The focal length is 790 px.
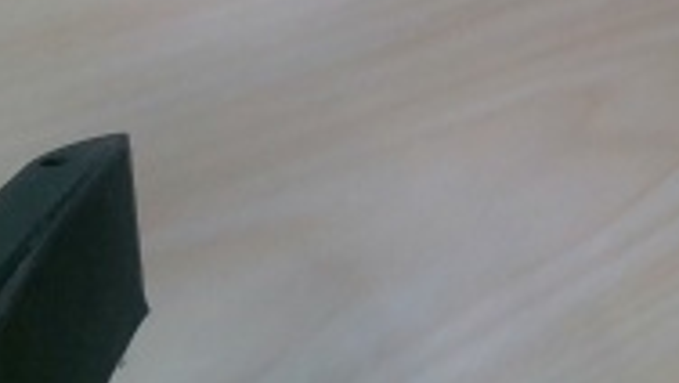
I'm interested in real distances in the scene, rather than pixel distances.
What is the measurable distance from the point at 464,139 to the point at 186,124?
6.2cm

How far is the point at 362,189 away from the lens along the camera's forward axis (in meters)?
0.166

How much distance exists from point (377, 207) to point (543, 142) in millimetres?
42

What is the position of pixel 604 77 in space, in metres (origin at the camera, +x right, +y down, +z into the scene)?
(0.064, -0.027, 0.186)

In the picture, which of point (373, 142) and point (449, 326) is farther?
point (373, 142)

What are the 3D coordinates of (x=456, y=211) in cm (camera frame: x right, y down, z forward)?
(2.5, 0.4, 16.5)

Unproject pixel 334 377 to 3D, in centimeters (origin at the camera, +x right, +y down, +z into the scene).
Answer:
(-0.1, 3.4, 14.6)

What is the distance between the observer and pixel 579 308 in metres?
0.156

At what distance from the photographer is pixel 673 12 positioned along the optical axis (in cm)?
19.8

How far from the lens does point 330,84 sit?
0.179 metres

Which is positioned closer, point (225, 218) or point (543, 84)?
point (225, 218)

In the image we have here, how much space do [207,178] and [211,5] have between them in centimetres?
5.0

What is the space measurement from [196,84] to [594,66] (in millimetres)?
95

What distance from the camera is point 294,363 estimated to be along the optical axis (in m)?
0.147

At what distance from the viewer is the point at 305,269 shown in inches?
6.14

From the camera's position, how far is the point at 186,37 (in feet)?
0.604

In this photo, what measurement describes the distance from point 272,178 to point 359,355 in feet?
0.136

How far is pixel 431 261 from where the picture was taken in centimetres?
15.9

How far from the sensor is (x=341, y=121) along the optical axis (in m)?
0.175
